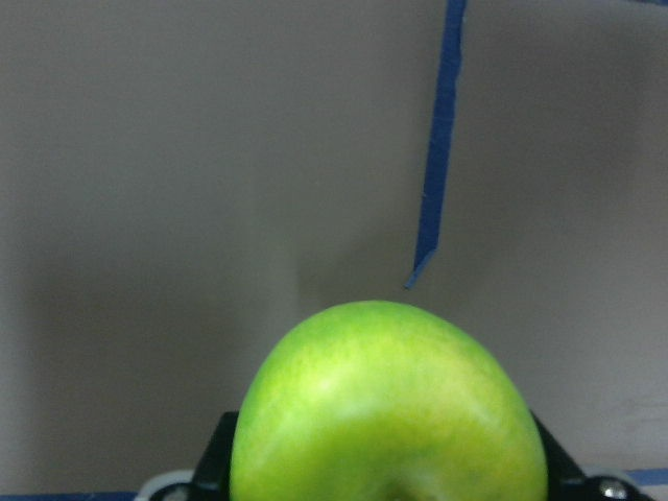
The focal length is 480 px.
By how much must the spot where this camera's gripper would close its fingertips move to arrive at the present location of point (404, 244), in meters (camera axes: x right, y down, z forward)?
(0.018, -0.061, 0.056)

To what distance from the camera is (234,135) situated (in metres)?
0.198

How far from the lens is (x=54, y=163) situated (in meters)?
0.189

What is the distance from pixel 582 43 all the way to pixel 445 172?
0.084 m

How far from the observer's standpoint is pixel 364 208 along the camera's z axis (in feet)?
0.691

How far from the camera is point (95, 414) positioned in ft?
0.678

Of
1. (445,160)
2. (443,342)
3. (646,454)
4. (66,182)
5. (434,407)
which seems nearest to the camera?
(434,407)

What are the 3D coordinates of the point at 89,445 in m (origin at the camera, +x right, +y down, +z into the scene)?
(-0.107, 0.083, 0.208)

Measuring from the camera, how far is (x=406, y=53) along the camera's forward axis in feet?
0.667

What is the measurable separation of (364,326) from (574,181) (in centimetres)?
13.5

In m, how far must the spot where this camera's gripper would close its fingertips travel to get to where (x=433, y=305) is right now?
0.078

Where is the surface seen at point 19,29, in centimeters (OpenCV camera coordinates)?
(-11.9, -8.3, 18.0)

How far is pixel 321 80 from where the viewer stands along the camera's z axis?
0.200m

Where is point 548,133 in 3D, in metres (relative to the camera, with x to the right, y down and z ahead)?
(0.095, -0.054, 0.218)

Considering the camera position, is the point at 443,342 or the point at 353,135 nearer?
the point at 443,342

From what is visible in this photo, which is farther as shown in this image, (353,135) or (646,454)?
(646,454)

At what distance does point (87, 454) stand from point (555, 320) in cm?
22.2

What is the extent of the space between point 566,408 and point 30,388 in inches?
9.72

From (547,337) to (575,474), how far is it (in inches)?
5.17

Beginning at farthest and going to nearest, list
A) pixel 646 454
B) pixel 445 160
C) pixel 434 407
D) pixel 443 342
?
pixel 646 454 > pixel 445 160 > pixel 443 342 > pixel 434 407

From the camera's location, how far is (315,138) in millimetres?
203

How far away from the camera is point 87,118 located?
188mm

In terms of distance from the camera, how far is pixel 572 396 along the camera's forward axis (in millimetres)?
242

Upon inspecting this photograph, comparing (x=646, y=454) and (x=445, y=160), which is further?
(x=646, y=454)

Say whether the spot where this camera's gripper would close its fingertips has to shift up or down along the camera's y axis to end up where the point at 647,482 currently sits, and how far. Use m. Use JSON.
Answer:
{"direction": "down", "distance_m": 0.066}

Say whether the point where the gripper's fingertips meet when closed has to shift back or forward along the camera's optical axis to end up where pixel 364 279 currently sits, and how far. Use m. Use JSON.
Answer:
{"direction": "forward", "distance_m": 0.055}

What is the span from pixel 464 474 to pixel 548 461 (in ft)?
0.074
